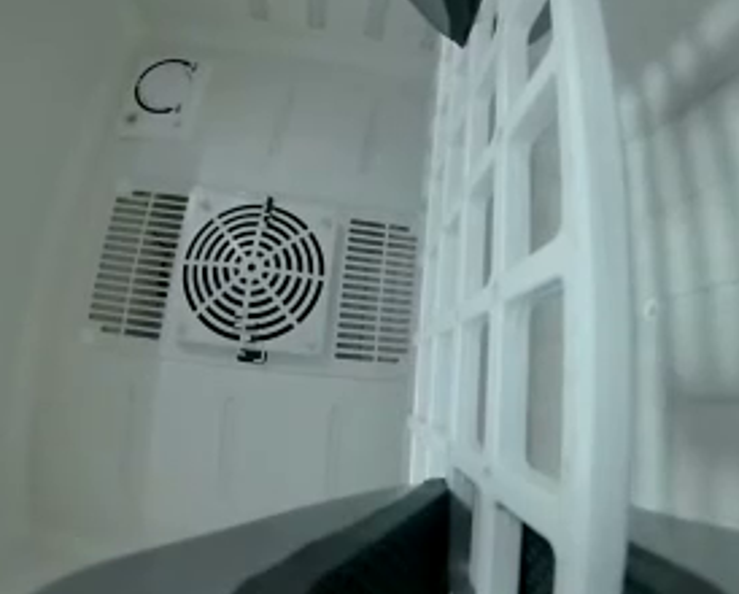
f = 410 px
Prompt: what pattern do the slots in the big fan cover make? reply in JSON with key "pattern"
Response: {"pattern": "concentric rings crossed by radial spokes"}

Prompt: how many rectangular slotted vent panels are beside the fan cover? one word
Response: Two

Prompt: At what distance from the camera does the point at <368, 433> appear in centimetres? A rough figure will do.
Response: ~23 cm.

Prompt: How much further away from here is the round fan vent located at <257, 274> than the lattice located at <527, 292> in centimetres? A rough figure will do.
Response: ~16 cm.

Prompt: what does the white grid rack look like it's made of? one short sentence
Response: It looks like white plastic or coated metal.

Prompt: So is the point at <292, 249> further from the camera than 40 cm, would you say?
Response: No.

